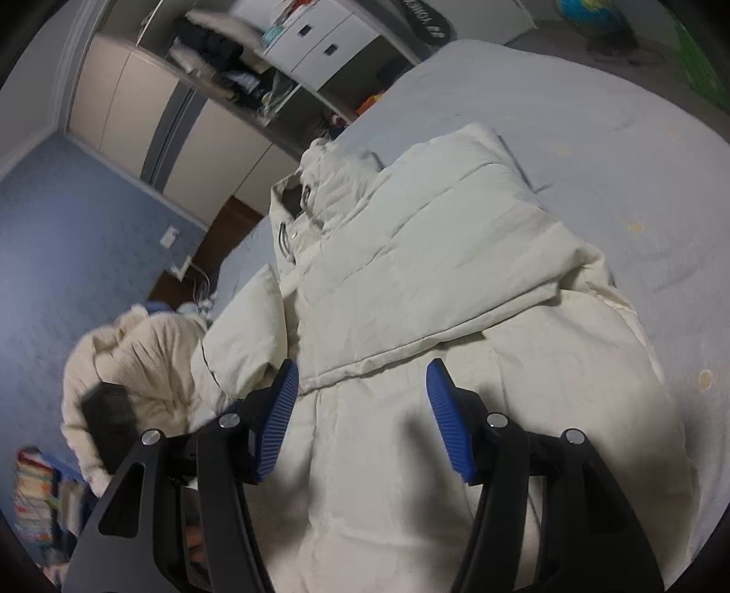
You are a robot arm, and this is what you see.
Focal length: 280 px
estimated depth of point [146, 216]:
57.3in
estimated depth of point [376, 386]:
7.6in
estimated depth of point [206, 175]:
58.5in
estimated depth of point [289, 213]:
18.1in
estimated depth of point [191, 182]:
59.5in
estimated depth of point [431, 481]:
4.6in
